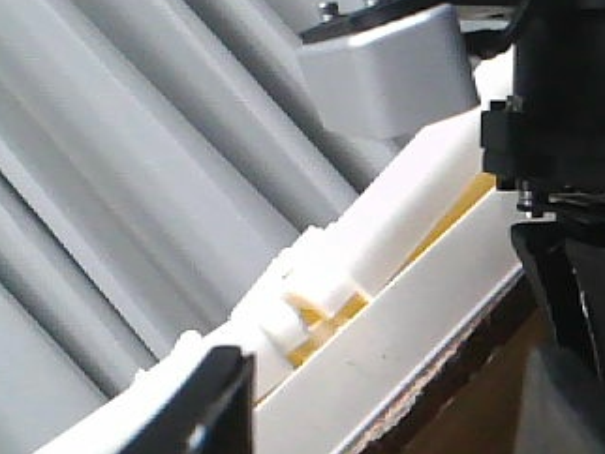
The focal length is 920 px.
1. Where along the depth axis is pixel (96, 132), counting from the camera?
88.2 centimetres
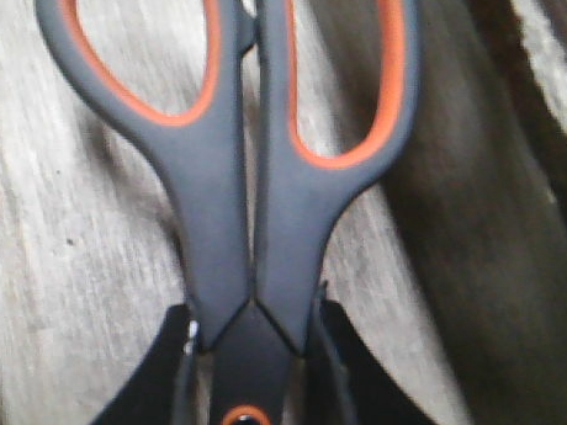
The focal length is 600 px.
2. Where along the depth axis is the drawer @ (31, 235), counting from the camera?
14.3 centimetres
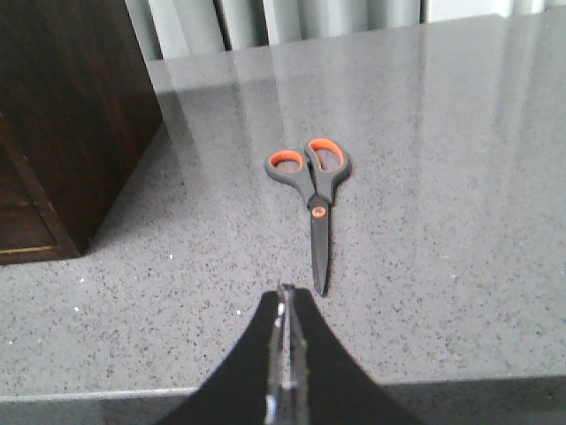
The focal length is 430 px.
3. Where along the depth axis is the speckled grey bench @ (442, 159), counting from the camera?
39.4 centimetres
